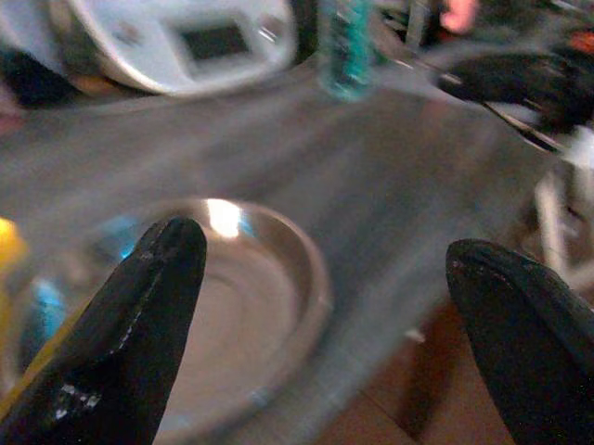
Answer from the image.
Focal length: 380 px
Question: What's the camera's distance to the spot at pixel 246,126? In centimeters, please.
Answer: 44.0 centimetres, roughly.

Question: Which sits closer to the camera, the spot at pixel 344,222 or the spot at pixel 96,192, in this frame?
Answer: I'd say the spot at pixel 344,222.

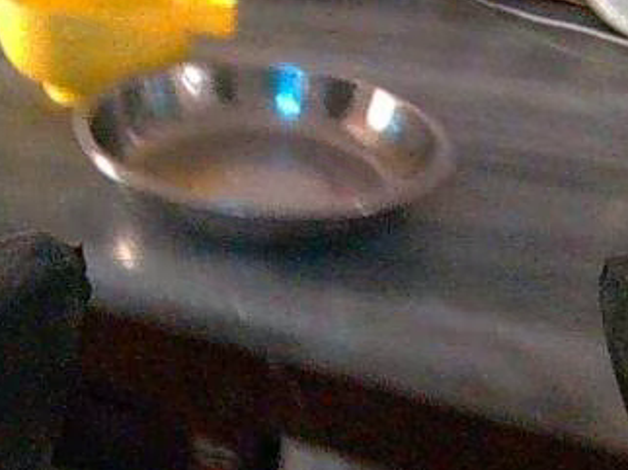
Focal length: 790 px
Question: What's the camera's distance to the spot at pixel 336,158? In centimeters, please.
Answer: 37.6 centimetres, roughly.

Question: Which sits closer to the camera, the spot at pixel 51,400 or the spot at pixel 527,328, in this frame?
Answer: I'd say the spot at pixel 51,400.

